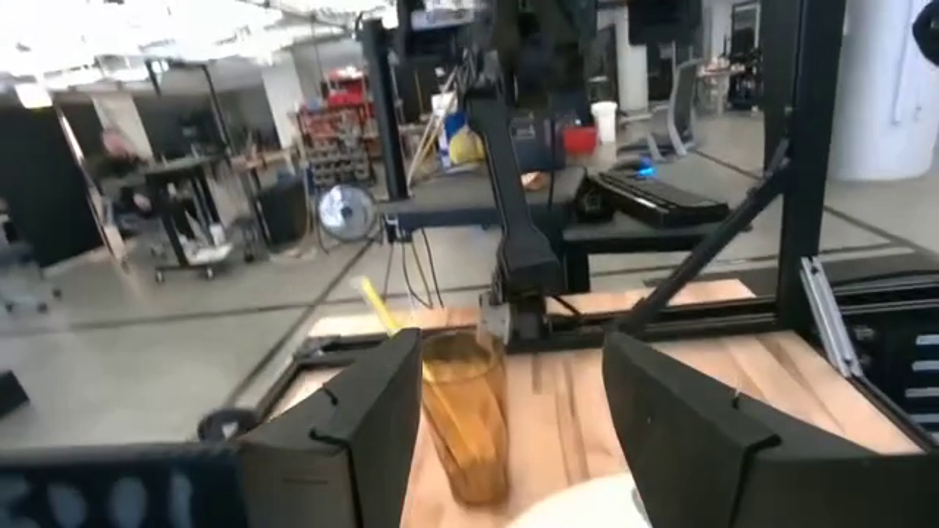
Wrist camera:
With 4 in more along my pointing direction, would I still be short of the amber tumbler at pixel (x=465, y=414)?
yep
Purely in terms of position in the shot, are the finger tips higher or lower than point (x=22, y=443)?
higher
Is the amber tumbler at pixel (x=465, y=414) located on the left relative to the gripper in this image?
yep
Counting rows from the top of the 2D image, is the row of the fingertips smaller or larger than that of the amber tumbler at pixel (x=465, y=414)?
smaller
